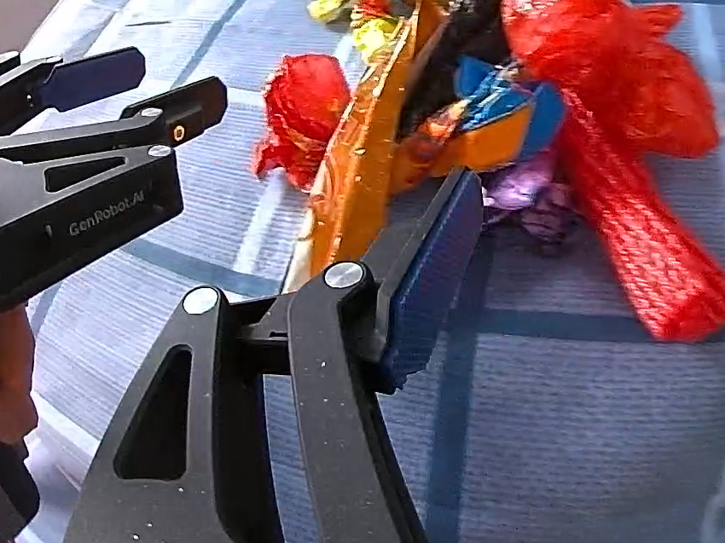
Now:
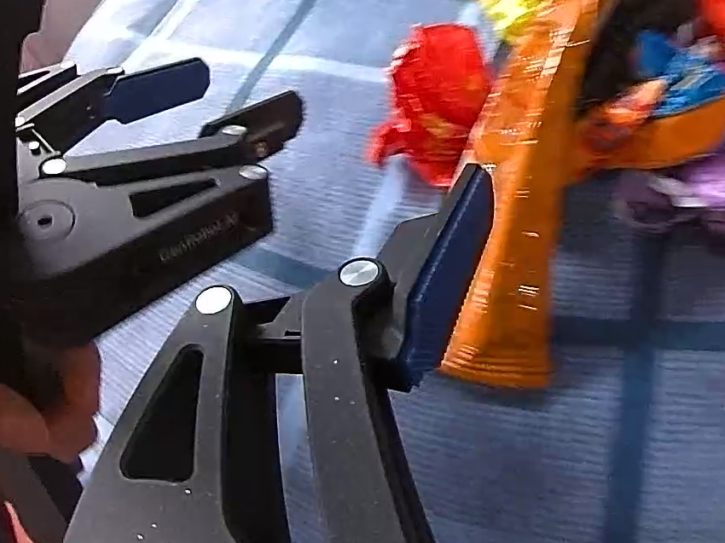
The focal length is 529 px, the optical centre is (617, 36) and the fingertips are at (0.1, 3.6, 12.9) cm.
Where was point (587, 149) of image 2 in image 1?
[411, 159]
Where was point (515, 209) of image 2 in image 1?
[348, 209]
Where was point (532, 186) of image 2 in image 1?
[361, 189]
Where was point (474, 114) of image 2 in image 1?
[331, 130]
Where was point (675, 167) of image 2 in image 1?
[484, 174]
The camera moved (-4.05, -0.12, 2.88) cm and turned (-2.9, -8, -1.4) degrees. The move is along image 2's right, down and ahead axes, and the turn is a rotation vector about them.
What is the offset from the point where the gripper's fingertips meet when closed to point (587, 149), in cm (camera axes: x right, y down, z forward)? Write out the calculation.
In image 1: (411, 159)
Lens distortion: too large to triangulate
Estimated depth ≈ 15.9 cm
Right of the camera = (x − centre x) × depth ÷ focal length = (587 − 617) × 15.9 ÷ 529 = -0.9 cm
Down from the camera = (y − centre y) × depth ÷ focal length = (149 − 36) × 15.9 ÷ 529 = 3.4 cm
From the fingertips = (right, down, depth) − fingertips = (-0.9, 3.4, 15.9) − (0.1, 3.6, 12.9) = (-1.0, -0.2, 3.0) cm
If I closed now, would that point be between the fingertips? no
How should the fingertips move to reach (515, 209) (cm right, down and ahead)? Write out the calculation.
In image 1: (348, 209)
Lens distortion: too large to triangulate
Estimated depth ≈ 13.9 cm
Right of the camera ≈ -2.8 cm
Down from the camera ≈ 4.8 cm
From the fingertips = (right, down, depth) − fingertips = (-2.8, 4.8, 13.9) − (0.1, 3.6, 12.9) = (-2.9, 1.2, 1.0) cm
If I closed now, would that point be between the fingertips? maybe
